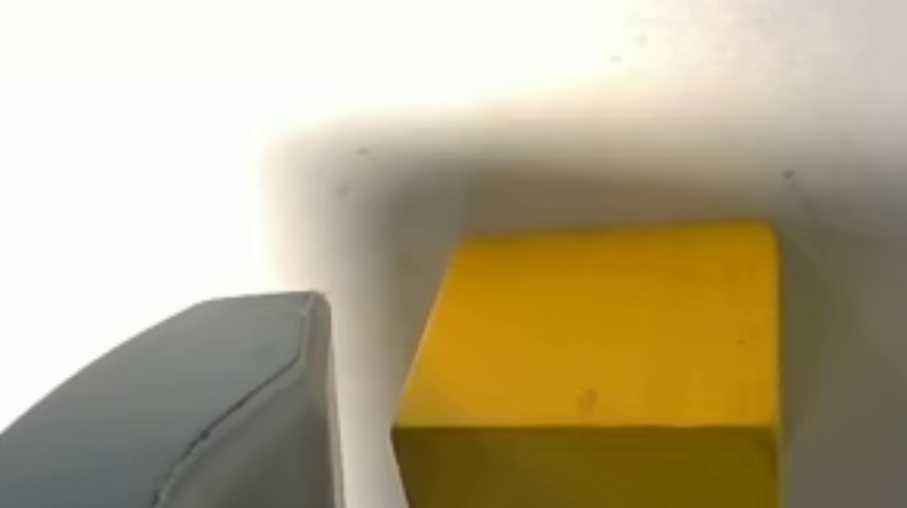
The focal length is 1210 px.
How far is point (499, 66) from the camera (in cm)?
14.4
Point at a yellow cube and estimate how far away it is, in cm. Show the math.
Pixel: (602, 450)
Opposite edges: (397, 453), (781, 453)
Size in the image = 781 − 397 = 384 px
Physical size ≈ 3.8 cm
Depth = focal length × physical size ÷ size in the image = 1210 × 3.8 ÷ 384 = 12.0 cm
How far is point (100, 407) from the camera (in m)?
0.10
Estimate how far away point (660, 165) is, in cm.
14.6
